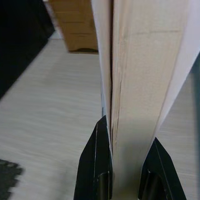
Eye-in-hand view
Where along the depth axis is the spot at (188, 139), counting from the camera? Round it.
82 centimeters

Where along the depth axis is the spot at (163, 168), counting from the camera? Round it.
7 centimeters

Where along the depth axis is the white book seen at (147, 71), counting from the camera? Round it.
5 centimeters

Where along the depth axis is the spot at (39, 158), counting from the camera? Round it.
90 centimeters

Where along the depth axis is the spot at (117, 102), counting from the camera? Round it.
6 centimeters

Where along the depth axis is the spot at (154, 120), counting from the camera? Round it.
6 centimeters

